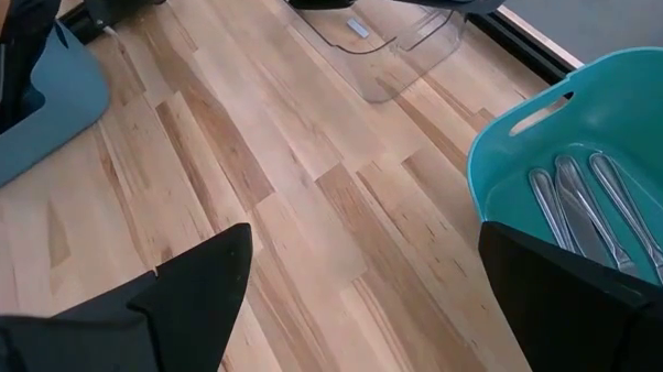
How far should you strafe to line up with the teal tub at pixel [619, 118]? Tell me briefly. 0.242 meters to the right, approximately.
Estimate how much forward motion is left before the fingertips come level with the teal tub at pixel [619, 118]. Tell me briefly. Around 0.220 meters to go.
